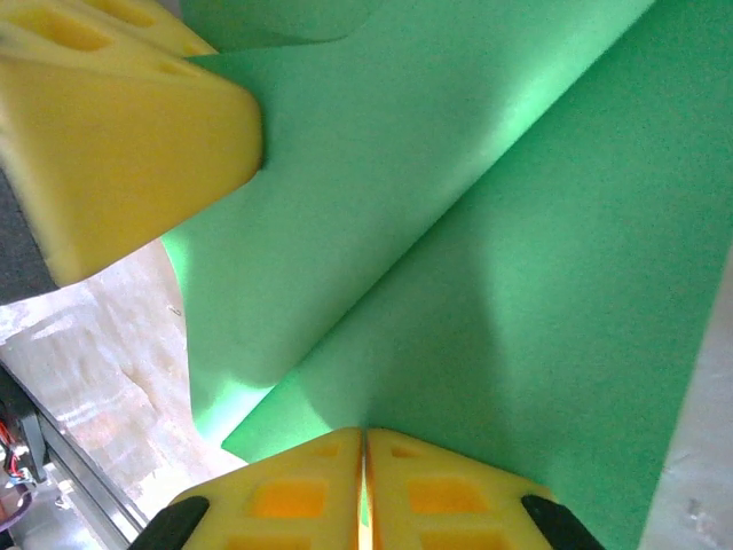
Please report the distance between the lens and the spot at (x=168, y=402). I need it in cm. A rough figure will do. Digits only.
15

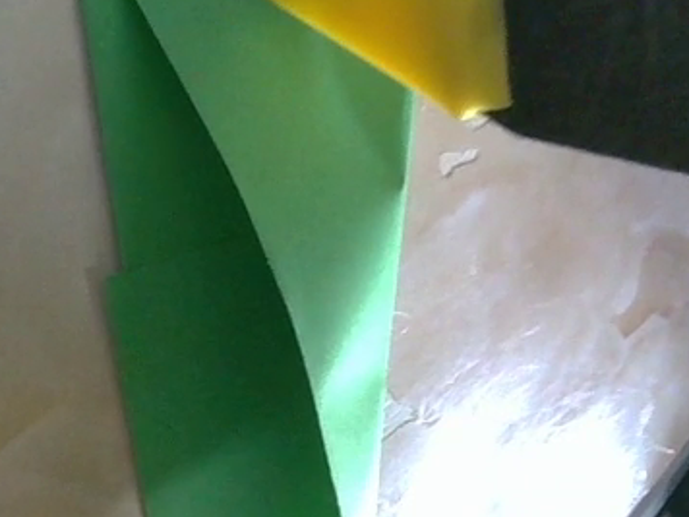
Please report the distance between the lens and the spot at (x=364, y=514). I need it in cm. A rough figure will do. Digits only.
13

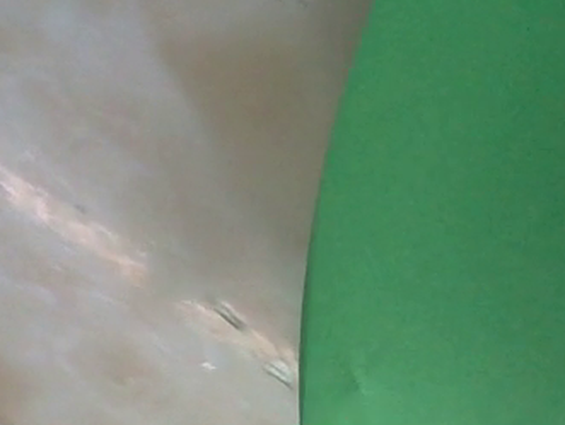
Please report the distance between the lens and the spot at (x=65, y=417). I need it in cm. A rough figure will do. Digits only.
14

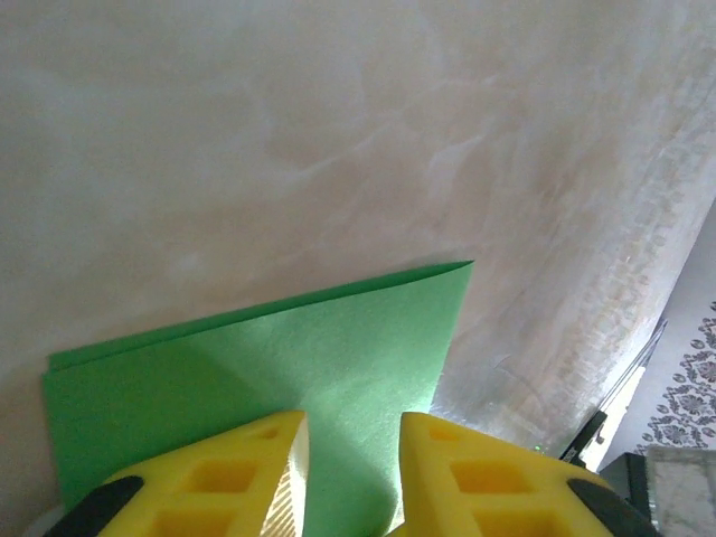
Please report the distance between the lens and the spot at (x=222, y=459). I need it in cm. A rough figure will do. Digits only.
7

